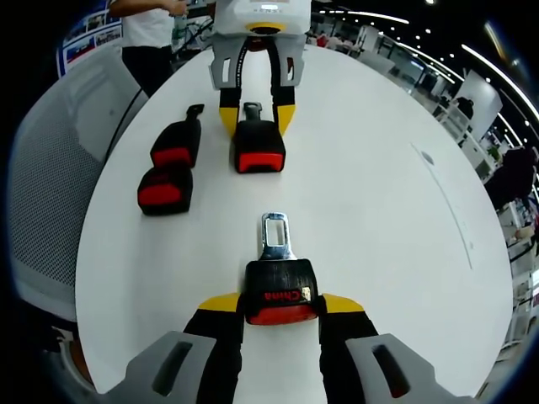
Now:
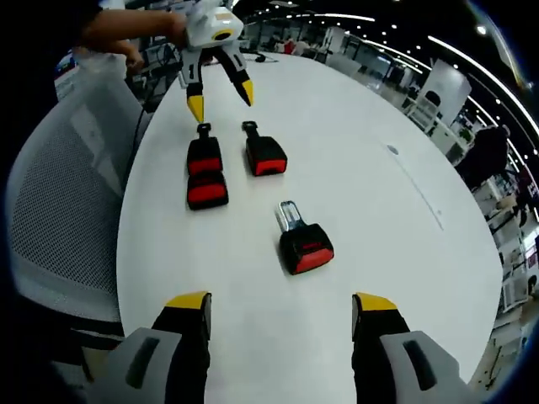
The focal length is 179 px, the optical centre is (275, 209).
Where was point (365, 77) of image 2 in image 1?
[397, 79]
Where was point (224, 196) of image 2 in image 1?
[180, 202]
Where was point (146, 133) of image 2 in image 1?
[138, 114]
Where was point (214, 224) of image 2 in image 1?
[168, 239]
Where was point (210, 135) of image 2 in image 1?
[198, 118]
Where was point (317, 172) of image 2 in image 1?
[328, 177]
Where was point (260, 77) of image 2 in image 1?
hidden
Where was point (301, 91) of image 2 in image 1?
[325, 78]
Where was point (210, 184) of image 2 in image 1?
[164, 185]
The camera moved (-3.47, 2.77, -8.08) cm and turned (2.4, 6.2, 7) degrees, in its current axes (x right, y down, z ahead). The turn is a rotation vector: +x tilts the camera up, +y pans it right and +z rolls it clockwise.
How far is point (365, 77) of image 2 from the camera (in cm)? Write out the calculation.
Same point in image 1: (397, 79)
Lens distortion: too large to triangulate
Depth ≈ 300.2 cm
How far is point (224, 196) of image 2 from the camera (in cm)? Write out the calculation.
Same point in image 1: (180, 202)
Lens distortion: too large to triangulate
Depth ≈ 21.4 cm
